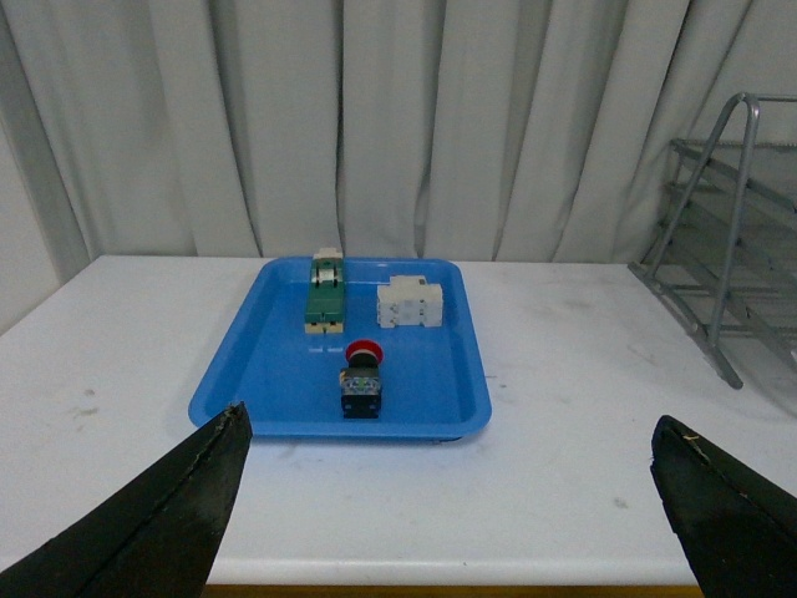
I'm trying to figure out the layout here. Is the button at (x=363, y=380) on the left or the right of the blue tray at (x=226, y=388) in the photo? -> right
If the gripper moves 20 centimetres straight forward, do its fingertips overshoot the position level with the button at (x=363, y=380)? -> nope
